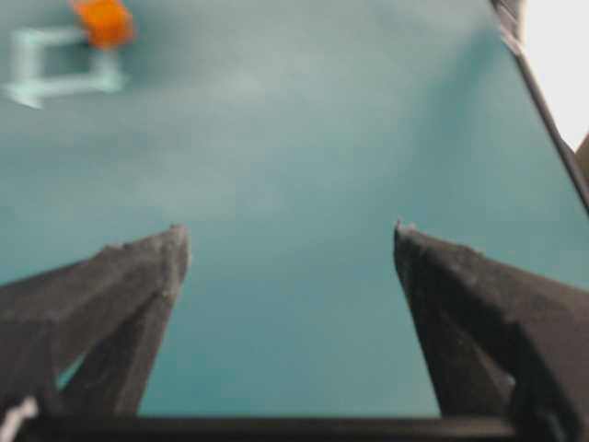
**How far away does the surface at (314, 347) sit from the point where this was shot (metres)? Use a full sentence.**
The estimated depth of the surface at (314, 347) from the camera is 0.313m.

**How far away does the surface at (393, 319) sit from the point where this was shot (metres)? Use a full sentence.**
The estimated depth of the surface at (393, 319) from the camera is 0.322m.

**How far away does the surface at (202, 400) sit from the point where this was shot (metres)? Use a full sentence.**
The estimated depth of the surface at (202, 400) from the camera is 0.296m.

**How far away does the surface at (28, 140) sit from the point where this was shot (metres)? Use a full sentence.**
The estimated depth of the surface at (28, 140) from the camera is 0.349m.

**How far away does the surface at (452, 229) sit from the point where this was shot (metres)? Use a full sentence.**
The estimated depth of the surface at (452, 229) from the camera is 0.351m.

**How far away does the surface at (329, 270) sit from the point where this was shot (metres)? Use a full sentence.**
The estimated depth of the surface at (329, 270) from the camera is 0.333m.

